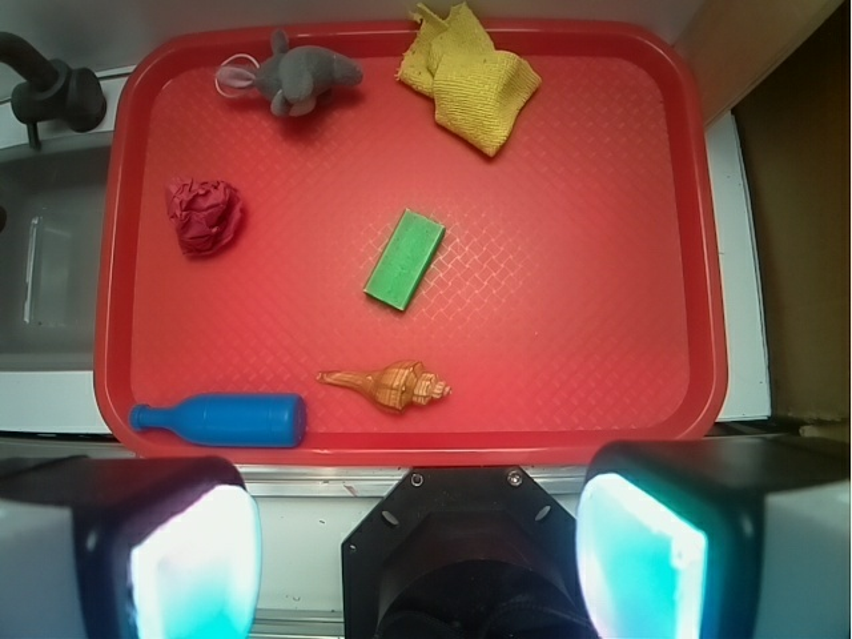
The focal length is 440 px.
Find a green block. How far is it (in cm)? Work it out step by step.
Position in the image: (409, 252)
Endpoints: (384, 301), (427, 218)
Span in the image = √((427 - 384)² + (301 - 218)²) = 93 px
True span ≈ 6.0 cm
Distance from the camera = focal length · true span / span in the image = 440 · 6.0 / 93 = 28.4 cm
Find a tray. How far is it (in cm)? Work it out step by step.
Position in the image: (566, 306)
Endpoints: (102, 247), (713, 240)
Span in the image = √((713 - 102)² + (247 - 240)²) = 611 px
True span ≈ 41.4 cm
Distance from the camera = focal length · true span / span in the image = 440 · 41.4 / 611 = 29.8 cm
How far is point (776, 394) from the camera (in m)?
0.280
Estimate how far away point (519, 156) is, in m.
0.301
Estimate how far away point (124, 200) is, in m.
0.299
